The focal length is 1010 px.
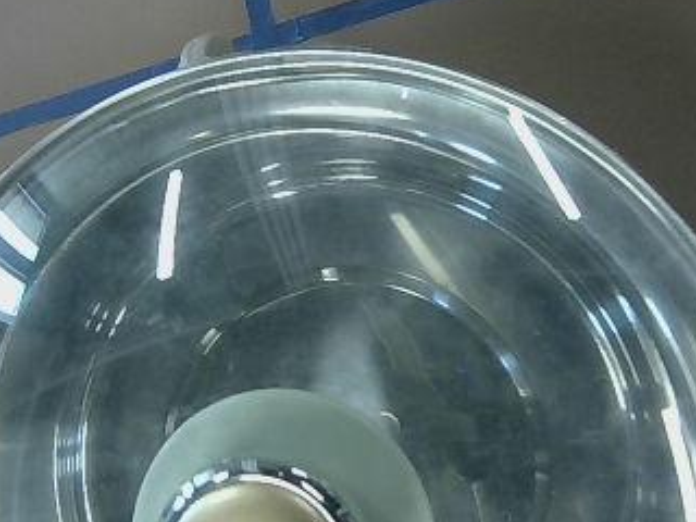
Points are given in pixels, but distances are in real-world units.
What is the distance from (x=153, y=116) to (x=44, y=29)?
0.563 feet

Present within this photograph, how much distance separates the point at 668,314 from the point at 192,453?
4.95 inches

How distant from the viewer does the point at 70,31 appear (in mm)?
421

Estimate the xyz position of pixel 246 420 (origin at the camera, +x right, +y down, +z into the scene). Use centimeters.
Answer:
(-2.3, 3.6, 22.4)

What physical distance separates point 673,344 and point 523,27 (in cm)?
17.2

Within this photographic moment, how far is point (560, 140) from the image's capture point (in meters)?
0.26

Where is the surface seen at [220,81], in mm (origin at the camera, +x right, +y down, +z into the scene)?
(-35, -49, 275)

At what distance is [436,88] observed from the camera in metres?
0.27

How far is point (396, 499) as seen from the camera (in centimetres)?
22.8

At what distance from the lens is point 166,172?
291 millimetres

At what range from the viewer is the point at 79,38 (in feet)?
1.38

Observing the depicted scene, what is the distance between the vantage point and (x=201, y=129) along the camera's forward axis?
0.928ft

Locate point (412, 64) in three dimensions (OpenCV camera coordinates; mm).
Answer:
(17, -52, 265)

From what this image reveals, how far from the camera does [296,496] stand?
0.672 ft

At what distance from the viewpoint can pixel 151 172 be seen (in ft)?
0.95
